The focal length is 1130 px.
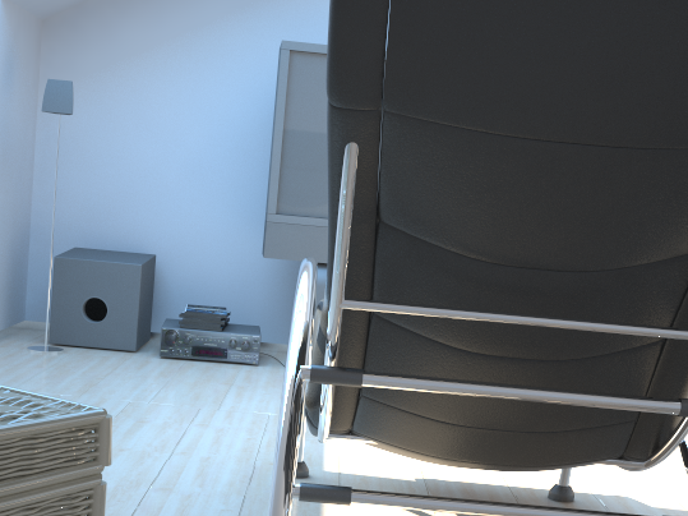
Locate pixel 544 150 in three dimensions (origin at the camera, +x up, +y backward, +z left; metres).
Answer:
(0.16, -1.65, -0.29)

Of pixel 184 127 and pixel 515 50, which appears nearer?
pixel 515 50

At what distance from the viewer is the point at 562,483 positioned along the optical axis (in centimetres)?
318

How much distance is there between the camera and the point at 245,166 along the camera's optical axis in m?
5.58

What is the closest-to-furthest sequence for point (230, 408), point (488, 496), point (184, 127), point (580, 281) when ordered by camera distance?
point (580, 281)
point (488, 496)
point (230, 408)
point (184, 127)

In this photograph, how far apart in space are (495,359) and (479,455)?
273 millimetres

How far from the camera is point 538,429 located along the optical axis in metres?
2.06

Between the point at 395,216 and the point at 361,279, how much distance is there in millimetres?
148

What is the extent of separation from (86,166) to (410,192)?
4.07m

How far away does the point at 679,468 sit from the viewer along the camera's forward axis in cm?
378

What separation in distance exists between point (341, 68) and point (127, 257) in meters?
3.87

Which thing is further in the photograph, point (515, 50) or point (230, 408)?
point (230, 408)

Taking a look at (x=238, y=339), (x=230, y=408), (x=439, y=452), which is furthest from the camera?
(x=238, y=339)

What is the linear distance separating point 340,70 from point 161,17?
413 centimetres

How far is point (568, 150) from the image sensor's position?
1650mm

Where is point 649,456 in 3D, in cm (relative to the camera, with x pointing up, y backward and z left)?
(-38, -216, -59)

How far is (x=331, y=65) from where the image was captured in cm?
160

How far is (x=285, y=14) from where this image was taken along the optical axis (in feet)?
18.2

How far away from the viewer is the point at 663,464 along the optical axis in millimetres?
3815

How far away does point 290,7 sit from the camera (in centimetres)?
554

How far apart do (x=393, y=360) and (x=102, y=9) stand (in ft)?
13.1

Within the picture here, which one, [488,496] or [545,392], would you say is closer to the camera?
[545,392]

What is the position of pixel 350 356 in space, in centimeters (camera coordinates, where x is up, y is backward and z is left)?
(-18, -202, -1)
